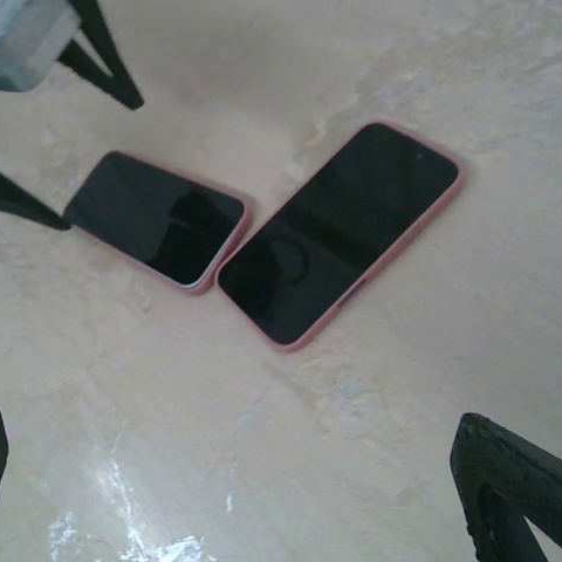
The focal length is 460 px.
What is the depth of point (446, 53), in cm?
30.5
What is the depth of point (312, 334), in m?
0.257
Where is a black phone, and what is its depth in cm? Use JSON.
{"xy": [177, 225], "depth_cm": 31.7}
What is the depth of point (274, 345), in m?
0.261
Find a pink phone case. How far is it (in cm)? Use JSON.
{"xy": [453, 190], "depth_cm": 25.8}
